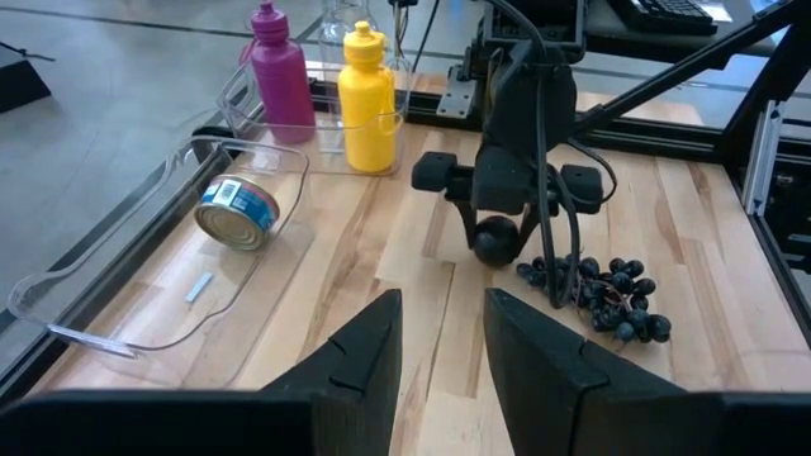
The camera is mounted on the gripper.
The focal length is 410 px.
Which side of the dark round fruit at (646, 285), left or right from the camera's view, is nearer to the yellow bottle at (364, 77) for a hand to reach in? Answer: left
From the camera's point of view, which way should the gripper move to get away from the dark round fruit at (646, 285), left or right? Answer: left
